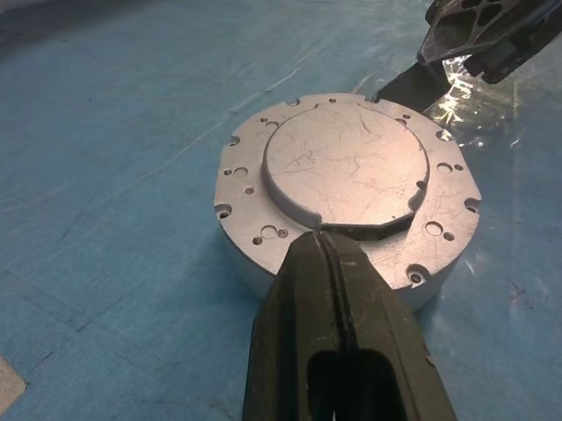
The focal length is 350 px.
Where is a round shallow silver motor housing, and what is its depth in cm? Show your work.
Location: (346, 164)
Endpoints: (216, 186), (477, 210)
Apparent size = √((477 - 216)² + (210 - 186)²) = 262 px
True size ≈ 8.9 cm
Distance = focal length · true size / apparent size = 350 · 8.9 / 262 = 11.9 cm
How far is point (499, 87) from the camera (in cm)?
25.6
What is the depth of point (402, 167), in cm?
12.1
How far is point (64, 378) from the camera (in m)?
0.114
